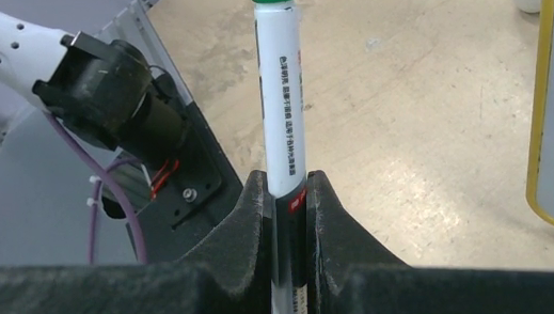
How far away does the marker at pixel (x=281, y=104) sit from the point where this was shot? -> 10.7 cm.
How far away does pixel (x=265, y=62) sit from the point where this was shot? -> 10.3 cm.
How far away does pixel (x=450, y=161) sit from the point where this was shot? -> 34.8 cm.
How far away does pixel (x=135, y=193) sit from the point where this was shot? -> 50.3 cm.
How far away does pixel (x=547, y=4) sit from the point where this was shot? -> 18.6 cm.
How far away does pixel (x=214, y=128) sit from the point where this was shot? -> 49.4 cm.
